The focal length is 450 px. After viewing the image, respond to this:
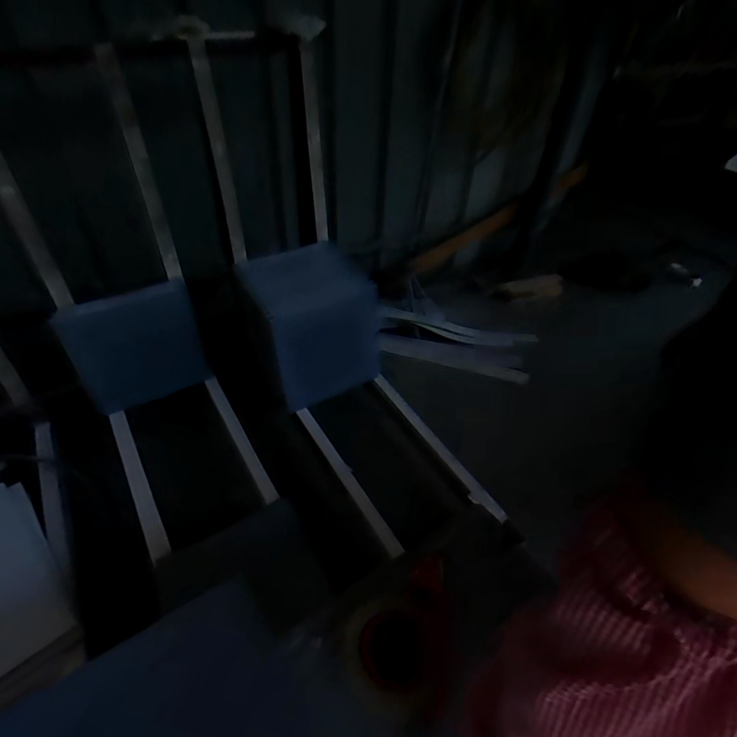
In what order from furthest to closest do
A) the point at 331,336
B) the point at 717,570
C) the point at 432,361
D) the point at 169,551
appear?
1. the point at 432,361
2. the point at 331,336
3. the point at 169,551
4. the point at 717,570

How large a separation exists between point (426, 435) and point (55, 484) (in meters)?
0.96

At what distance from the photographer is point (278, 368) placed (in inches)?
53.73

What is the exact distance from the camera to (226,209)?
4.103 feet

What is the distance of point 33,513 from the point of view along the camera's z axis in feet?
3.24

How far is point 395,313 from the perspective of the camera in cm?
174.4

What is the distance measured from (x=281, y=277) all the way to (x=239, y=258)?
0.510 feet

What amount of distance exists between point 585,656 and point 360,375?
4.011 ft

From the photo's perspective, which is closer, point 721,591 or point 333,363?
point 721,591

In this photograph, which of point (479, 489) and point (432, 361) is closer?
point (479, 489)

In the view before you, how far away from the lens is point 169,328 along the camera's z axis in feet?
4.17

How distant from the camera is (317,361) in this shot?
136.5cm

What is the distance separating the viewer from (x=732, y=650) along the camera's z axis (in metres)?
0.18

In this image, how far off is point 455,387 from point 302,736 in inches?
56.50

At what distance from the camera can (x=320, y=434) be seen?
1.28 m

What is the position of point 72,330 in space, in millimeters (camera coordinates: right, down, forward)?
(-753, -97, 1145)

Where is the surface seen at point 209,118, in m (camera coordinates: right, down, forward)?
(-0.407, -0.640, 1.152)

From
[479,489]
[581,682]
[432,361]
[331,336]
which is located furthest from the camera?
[432,361]

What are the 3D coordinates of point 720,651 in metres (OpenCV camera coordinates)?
(0.145, 0.117, 0.186)

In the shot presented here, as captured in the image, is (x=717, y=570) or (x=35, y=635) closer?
(x=717, y=570)

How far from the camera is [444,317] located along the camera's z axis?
2.04 meters

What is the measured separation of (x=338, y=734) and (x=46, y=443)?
115.3 centimetres

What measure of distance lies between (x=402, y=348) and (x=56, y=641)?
1288 millimetres
